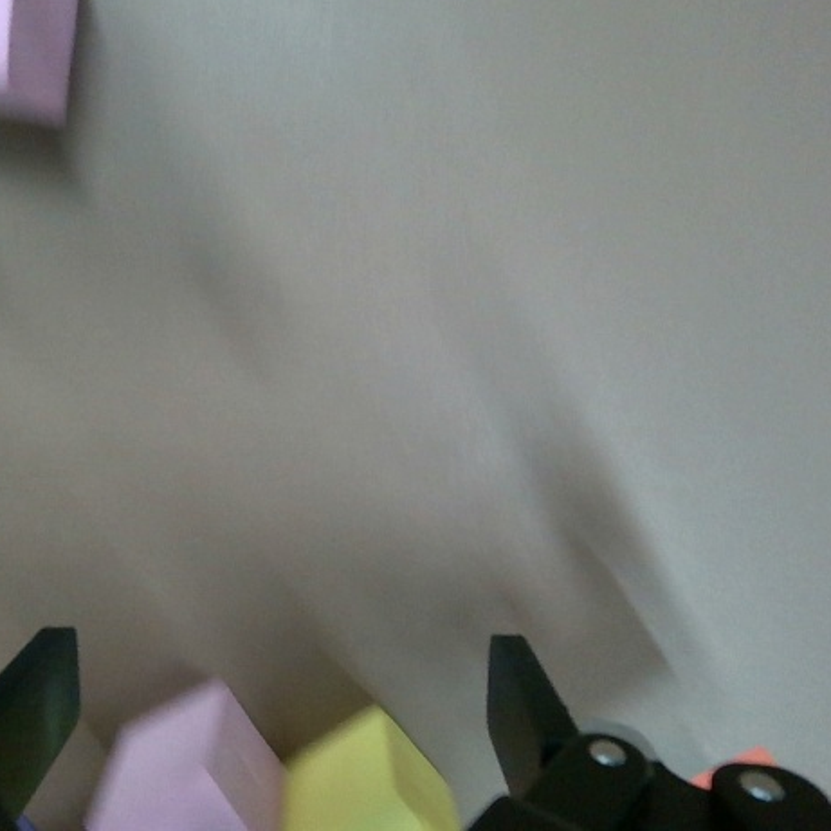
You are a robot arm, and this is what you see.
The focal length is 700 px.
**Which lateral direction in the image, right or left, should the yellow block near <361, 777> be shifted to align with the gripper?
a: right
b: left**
b

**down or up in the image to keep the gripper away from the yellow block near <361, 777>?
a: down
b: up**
b

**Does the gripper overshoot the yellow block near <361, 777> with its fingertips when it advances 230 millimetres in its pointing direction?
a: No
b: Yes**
b

